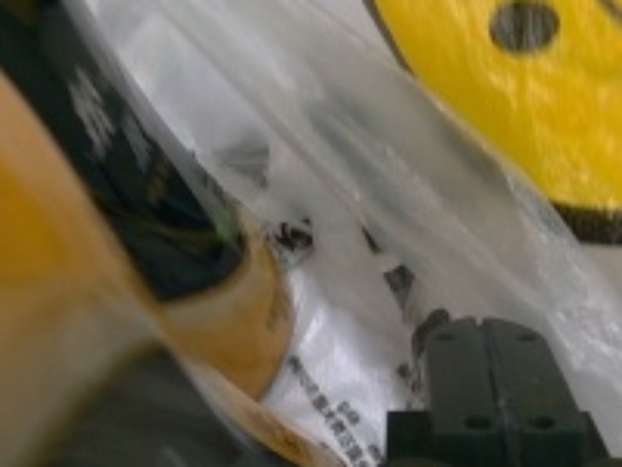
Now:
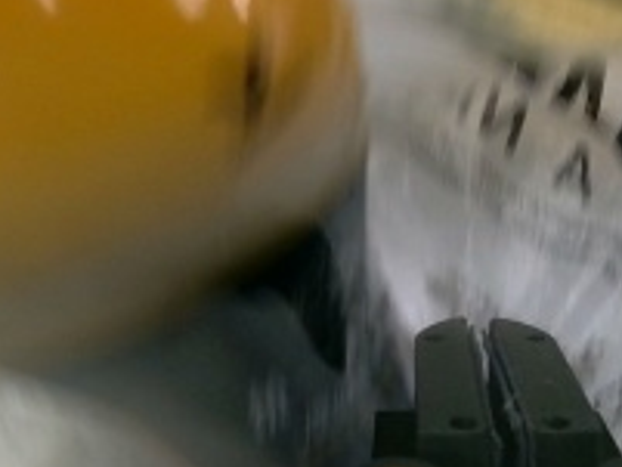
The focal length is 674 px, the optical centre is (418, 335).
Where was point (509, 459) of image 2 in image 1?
on the gripper
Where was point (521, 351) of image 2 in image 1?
on the gripper
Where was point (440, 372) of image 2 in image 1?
on the gripper
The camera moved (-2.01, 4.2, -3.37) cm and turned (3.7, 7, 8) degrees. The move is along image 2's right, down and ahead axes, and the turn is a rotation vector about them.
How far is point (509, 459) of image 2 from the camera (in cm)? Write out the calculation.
Same point in image 1: it moves with the camera, so can't triangulate
Depth ≈ 8.1 cm
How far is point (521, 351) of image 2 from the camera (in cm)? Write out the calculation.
Same point in image 1: it moves with the camera, so can't triangulate
Depth ≈ 9.7 cm
